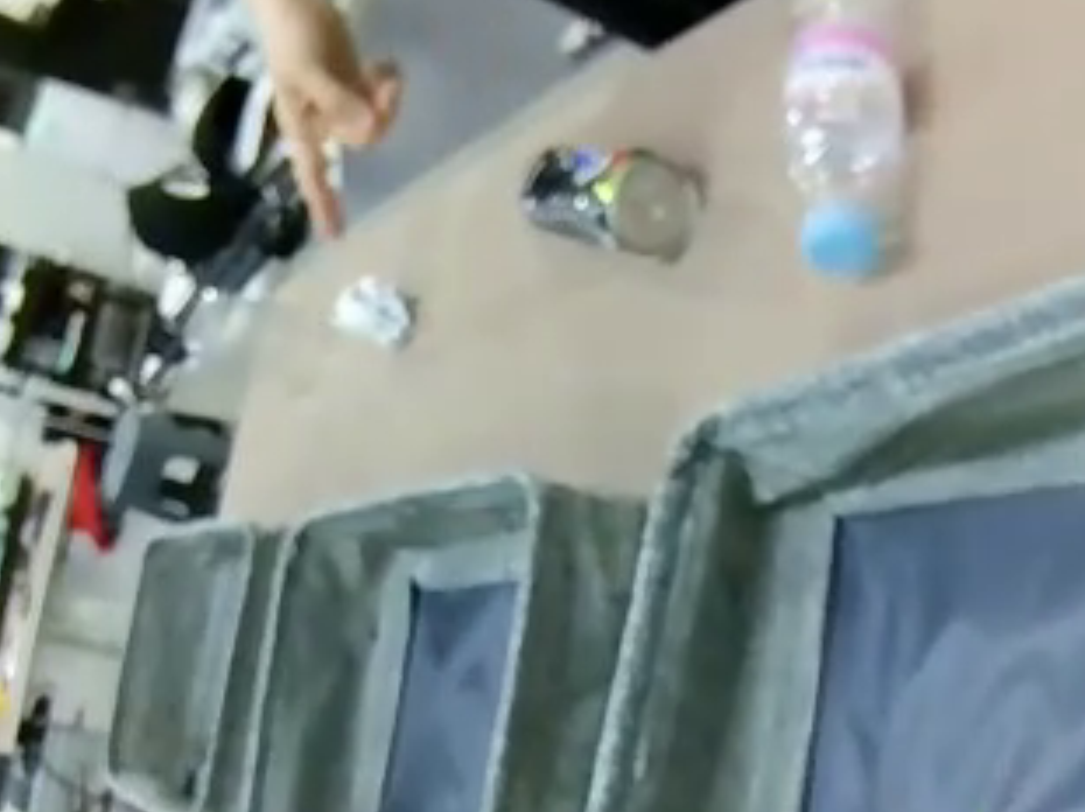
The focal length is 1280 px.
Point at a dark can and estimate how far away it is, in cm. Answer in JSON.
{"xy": [614, 201], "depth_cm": 62.1}
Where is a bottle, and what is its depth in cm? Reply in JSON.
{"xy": [845, 64], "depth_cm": 49.1}
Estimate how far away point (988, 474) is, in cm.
42.6
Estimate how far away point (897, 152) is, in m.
0.505
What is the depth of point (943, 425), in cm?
41.2
